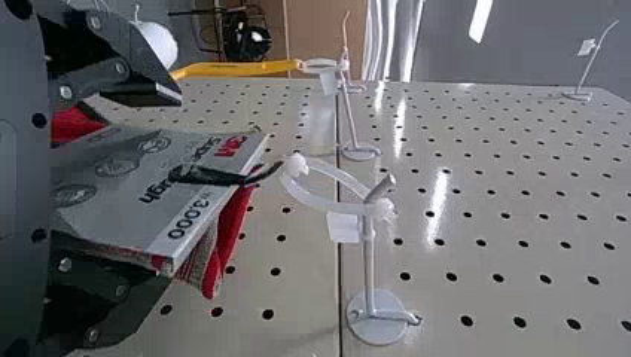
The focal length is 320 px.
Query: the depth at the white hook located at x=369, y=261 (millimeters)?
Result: 148
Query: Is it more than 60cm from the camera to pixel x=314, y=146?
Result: Nope
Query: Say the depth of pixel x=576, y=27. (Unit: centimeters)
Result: 113.8
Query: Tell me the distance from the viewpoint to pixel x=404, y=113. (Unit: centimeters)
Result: 39.9
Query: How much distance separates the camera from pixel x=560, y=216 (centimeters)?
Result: 24.7
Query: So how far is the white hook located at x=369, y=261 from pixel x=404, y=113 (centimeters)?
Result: 28.9
